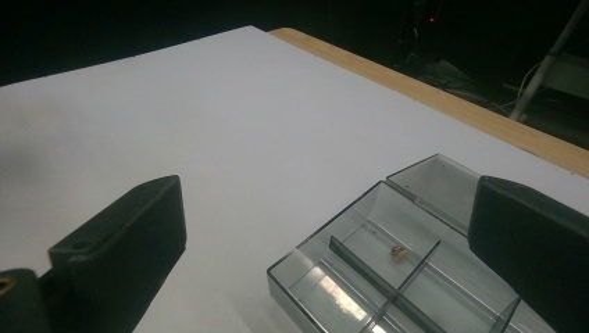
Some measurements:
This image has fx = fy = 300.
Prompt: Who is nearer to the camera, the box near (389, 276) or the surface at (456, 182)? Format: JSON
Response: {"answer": "box near (389, 276)"}

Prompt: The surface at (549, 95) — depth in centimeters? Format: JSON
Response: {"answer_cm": 145}

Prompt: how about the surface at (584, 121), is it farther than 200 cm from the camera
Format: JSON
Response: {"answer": false}

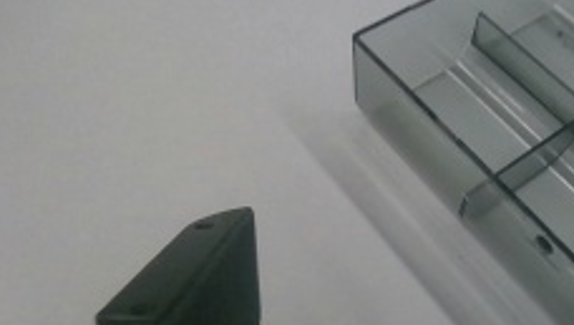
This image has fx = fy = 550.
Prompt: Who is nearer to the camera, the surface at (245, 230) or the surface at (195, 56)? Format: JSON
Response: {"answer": "surface at (245, 230)"}

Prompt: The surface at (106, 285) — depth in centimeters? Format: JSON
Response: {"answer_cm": 19}

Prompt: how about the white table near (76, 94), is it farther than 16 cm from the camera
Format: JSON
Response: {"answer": true}

